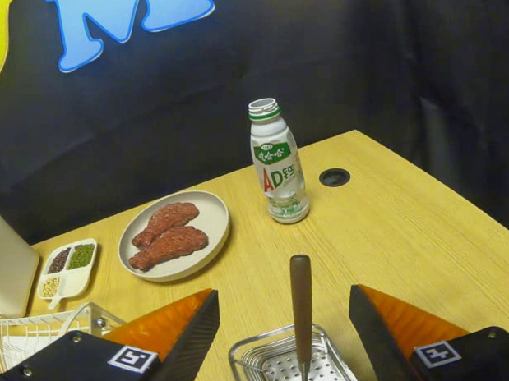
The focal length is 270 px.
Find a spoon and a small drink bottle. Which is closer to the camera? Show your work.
Spoon: pixel (302, 341), depth: about 14.4 cm
Small drink bottle: pixel (278, 162), depth: about 31.4 cm
Compare the depths: 14.4 < 31.4
Closer: spoon
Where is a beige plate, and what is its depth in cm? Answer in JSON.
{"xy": [210, 222], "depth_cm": 40.6}
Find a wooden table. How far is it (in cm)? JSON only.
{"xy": [451, 259], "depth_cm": 26.9}
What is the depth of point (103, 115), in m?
0.439
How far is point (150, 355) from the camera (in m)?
0.066
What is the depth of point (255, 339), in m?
0.238
